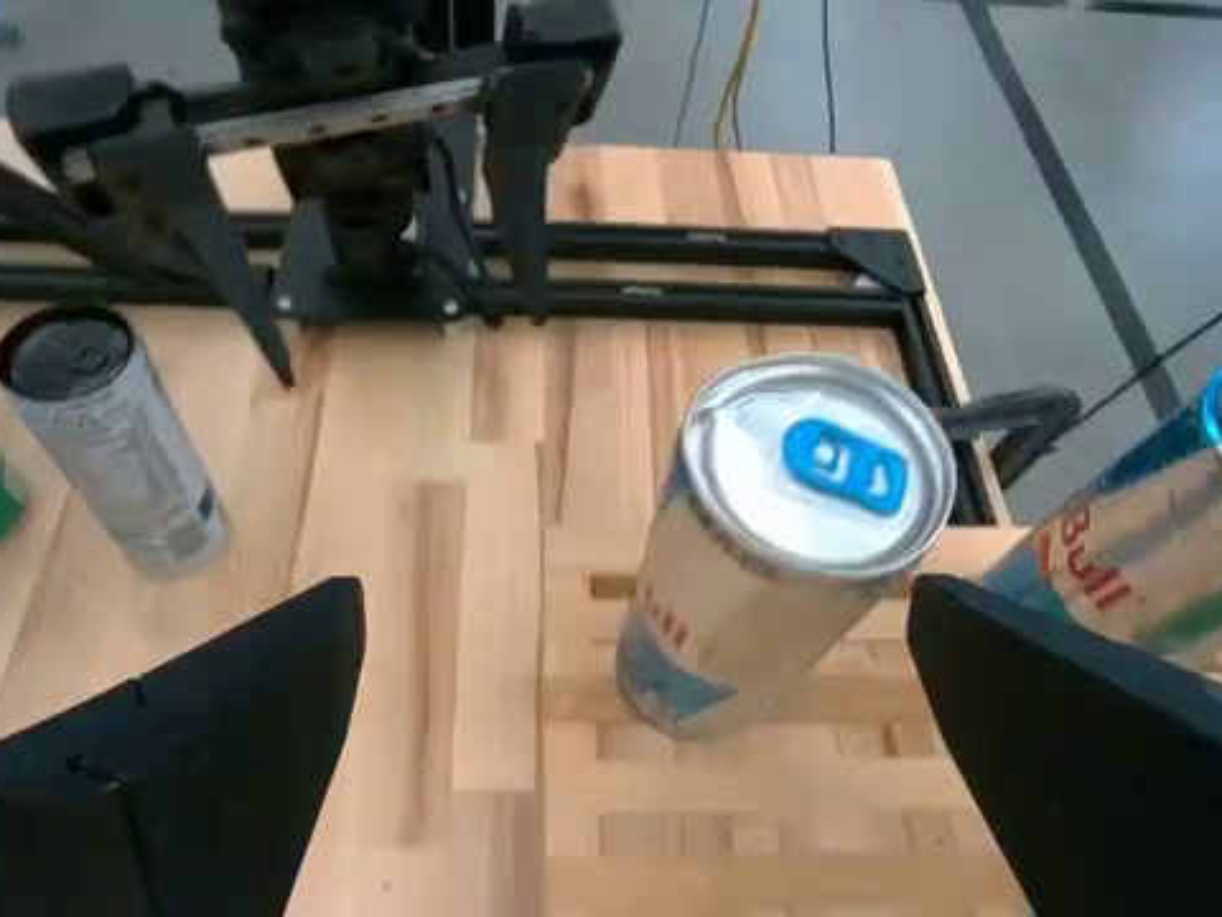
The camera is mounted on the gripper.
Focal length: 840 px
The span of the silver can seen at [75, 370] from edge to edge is 2.1 in.
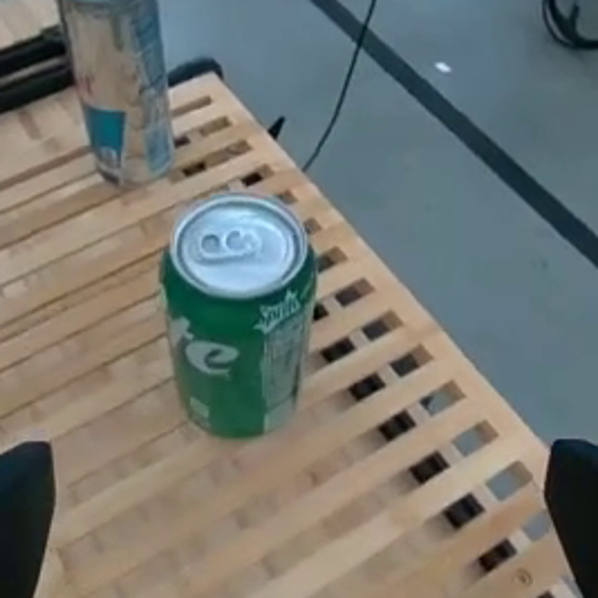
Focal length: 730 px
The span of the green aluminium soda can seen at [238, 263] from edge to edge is 2.3 in.
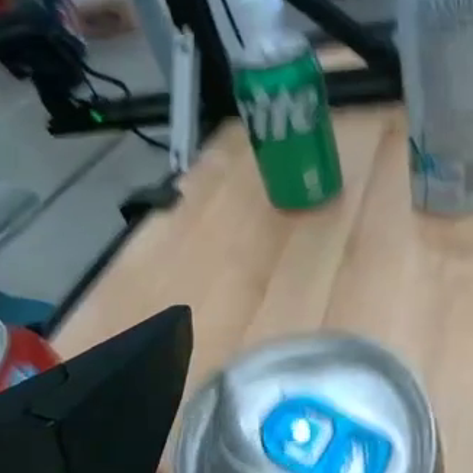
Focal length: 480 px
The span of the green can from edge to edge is 2.4 in.
